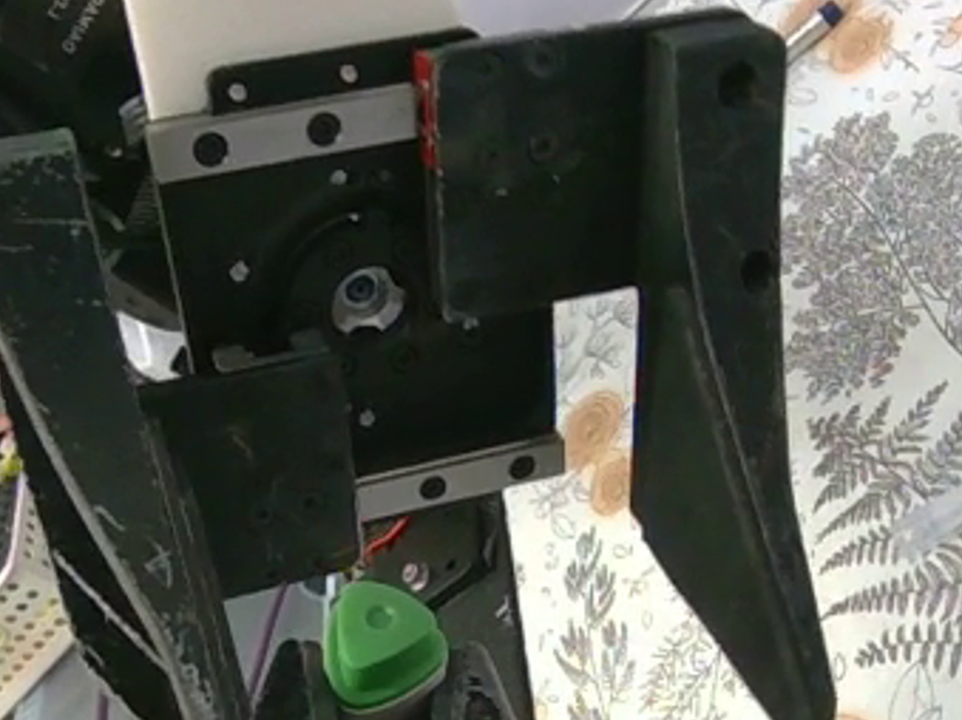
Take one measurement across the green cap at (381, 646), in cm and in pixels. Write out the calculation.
Physical size ≈ 1.3 cm
Opposite edges: (324, 646), (446, 646)
Apparent size = 446 − 324 = 122 px
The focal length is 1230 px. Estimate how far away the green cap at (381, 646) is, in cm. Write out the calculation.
Distance = focal length × physical size ÷ apparent size = 1230 × 1.3 ÷ 122 = 13.1 cm
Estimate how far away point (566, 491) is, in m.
0.55
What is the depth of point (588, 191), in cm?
22.3
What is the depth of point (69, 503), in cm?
20.7
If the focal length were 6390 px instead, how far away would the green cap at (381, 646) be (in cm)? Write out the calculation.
Distance = focal length × physical size ÷ apparent size = 6390 × 1.3 ÷ 122 = 68.1 cm
